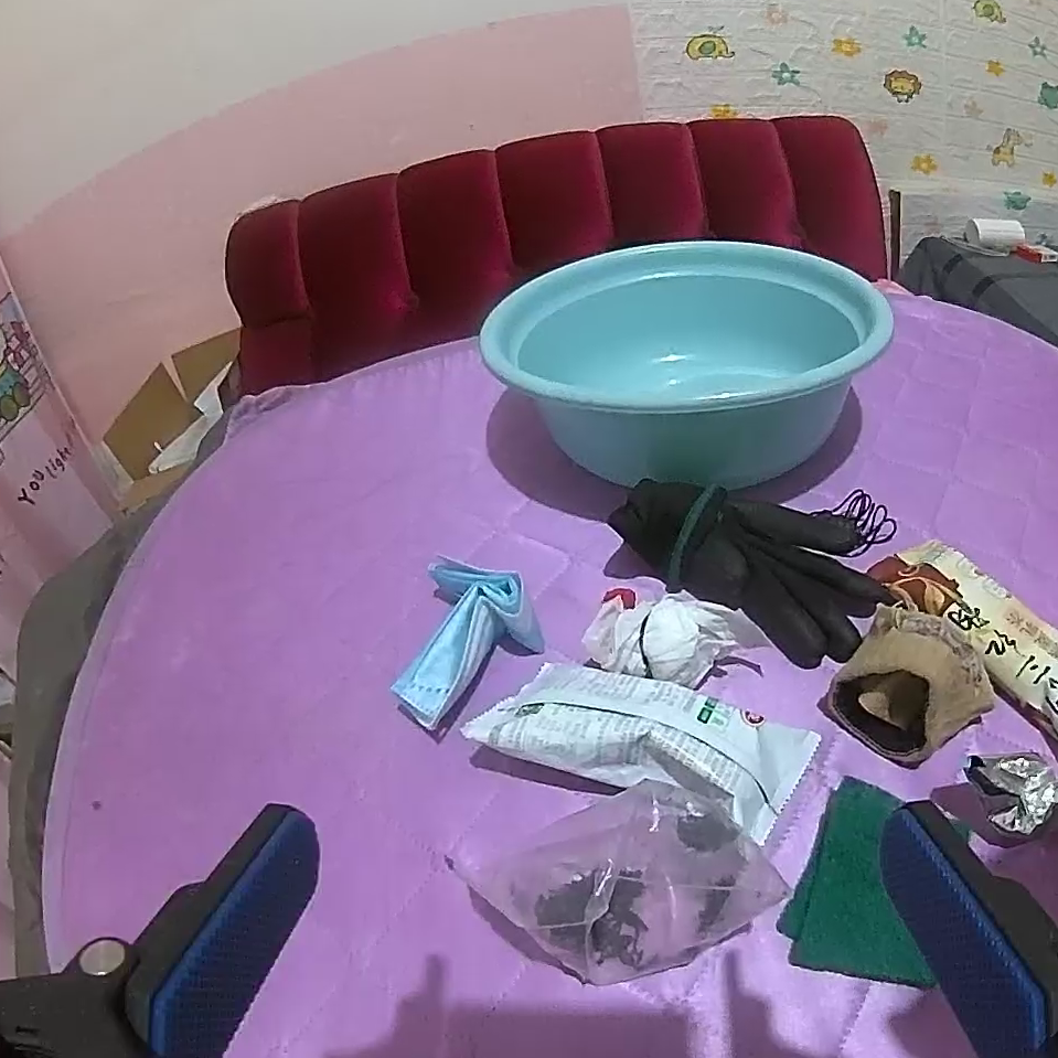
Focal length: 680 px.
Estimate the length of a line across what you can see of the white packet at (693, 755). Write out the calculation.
Actual size: about 12.8 cm
Endpoints: (517, 693), (793, 790)
Size in pixels = sqrt((793 - 517)^2 + (790 - 693)^2) = 293 px
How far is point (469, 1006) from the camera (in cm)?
22.9
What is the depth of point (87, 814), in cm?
29.8
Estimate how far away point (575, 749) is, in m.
0.269
